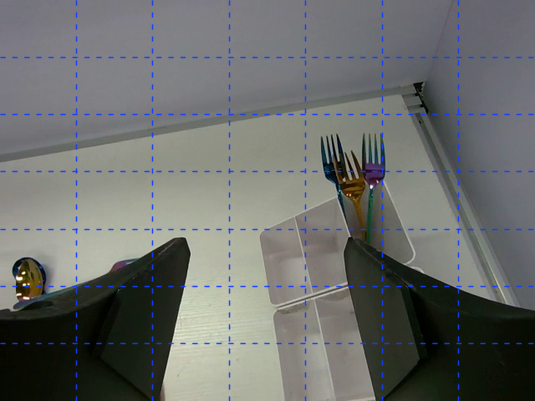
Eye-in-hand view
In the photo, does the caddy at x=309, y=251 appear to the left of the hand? No
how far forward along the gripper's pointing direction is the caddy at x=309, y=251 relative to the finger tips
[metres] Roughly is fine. Estimated 0.16 m.
